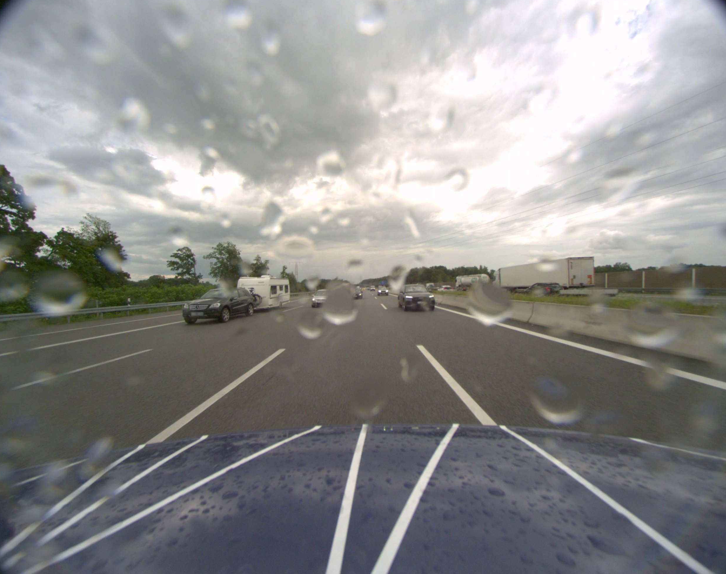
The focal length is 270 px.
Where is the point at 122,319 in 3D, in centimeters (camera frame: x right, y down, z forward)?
(-1643, 223, 1842)

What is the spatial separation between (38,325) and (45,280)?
8171 millimetres

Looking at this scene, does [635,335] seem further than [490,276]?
No

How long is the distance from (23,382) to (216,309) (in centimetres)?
765

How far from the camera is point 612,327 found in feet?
22.0

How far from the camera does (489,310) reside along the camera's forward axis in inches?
530

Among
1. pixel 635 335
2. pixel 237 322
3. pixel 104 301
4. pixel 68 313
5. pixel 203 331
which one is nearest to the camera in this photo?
pixel 635 335

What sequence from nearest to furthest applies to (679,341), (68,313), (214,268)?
1. (679,341)
2. (68,313)
3. (214,268)

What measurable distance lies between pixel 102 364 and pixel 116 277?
2929cm

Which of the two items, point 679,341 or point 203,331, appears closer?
point 679,341

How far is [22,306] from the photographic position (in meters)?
16.1

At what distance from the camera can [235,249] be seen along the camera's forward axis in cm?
5697

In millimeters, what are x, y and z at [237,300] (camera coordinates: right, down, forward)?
(-6733, 725, 14423)

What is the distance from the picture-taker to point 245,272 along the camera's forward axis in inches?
2259

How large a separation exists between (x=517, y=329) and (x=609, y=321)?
3.00 metres

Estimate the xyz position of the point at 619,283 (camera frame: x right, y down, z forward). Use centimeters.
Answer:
(3644, -52, 3767)

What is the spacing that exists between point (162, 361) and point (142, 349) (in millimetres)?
2289

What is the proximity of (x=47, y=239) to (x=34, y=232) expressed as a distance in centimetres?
73

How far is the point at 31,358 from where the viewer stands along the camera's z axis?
24.0ft

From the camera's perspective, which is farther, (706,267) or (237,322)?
(706,267)

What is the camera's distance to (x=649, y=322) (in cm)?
581

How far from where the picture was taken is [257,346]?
311 inches

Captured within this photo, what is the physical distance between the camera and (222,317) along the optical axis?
42.9ft
